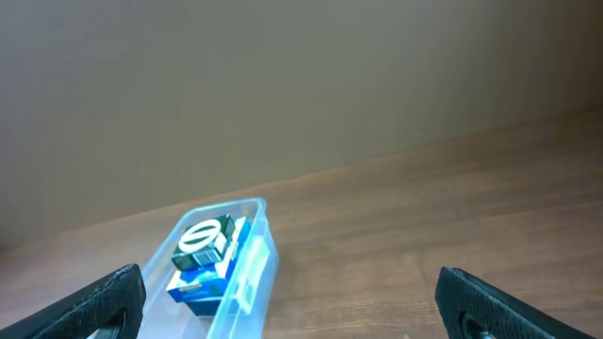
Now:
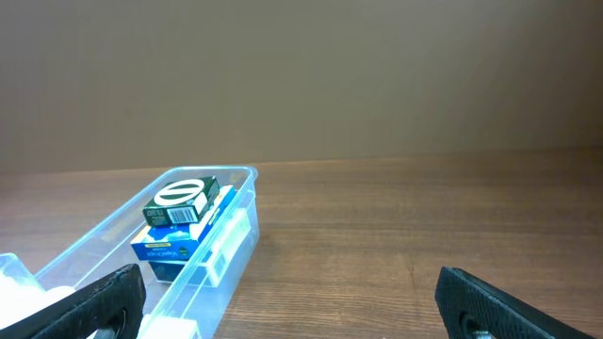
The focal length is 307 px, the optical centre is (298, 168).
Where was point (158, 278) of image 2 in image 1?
[196, 314]
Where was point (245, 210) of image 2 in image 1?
[262, 237]
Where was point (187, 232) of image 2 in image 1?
[214, 271]
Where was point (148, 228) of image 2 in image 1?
[178, 273]
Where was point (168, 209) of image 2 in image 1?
[193, 254]
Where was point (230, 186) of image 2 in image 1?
[244, 218]
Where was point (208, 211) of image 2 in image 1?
[229, 247]
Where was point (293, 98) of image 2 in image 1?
[286, 119]
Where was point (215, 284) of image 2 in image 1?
[248, 312]
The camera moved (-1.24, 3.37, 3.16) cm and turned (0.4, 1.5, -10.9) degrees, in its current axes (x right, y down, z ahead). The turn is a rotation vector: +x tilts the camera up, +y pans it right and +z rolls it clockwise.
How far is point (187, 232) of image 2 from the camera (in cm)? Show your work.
In image 1: (214, 271)
Lens distortion: small
Without the rotation = (214, 271) rotated by (-0.4, -1.5, 10.9) degrees = (187, 256)
Parallax in y = 256 - 232 = 24 px
Pixels from centre = 256 - 168 = 88 px
Depth = (focal length * move down - pixels from centre * move ahead) / parallax = (307 * 3.37 - 88 * 3.16) / 24 = (1034.59 - 278.08) / 24 = 756.51 / 24 = 31.5 cm
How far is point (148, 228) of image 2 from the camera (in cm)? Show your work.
In image 1: (178, 273)
Lens distortion: small
Without the rotation = (178, 273) rotated by (-0.4, -1.5, 10.9) degrees = (150, 251)
Parallax in y = 251 - 228 = 23 px
Pixels from centre = 251 - 168 = 83 px
Depth = (focal length * move down - pixels from centre * move ahead) / parallax = (307 * 3.37 - 83 * 3.16) / 23 = (1034.59 - 262.28) / 23 = 772.31 / 23 = 33.6 cm
